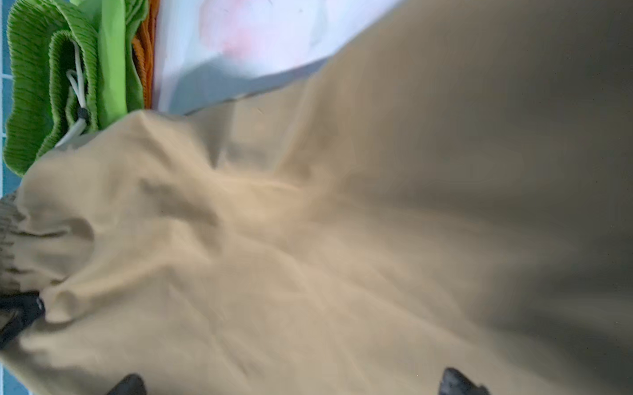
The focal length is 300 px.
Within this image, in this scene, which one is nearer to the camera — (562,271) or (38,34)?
(562,271)

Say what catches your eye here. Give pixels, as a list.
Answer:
- white cord (78,89)

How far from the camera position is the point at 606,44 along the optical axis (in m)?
0.110

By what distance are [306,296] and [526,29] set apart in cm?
14.1

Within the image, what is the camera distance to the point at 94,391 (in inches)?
7.11

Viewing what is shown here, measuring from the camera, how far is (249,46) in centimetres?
22.9

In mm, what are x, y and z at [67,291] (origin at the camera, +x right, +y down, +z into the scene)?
(-180, 64, 195)

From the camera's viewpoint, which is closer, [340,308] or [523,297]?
[523,297]

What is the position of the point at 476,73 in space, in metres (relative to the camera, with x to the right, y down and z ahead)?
(0.064, -0.047, 0.133)

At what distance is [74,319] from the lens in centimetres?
19.6

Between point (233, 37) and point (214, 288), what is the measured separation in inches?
7.32

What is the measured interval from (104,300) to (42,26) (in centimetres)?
27.8

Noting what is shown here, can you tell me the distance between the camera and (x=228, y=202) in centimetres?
17.9

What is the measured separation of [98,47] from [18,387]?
58.4 centimetres

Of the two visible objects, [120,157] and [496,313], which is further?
[120,157]

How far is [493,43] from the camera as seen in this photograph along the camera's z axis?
0.129 m

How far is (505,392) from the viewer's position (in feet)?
0.389

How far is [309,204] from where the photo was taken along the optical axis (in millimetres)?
158
